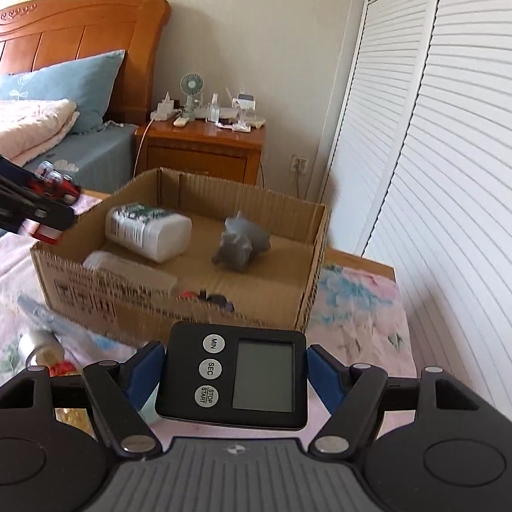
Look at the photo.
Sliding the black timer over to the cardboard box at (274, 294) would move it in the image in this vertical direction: up.
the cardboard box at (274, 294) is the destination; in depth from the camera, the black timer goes farther
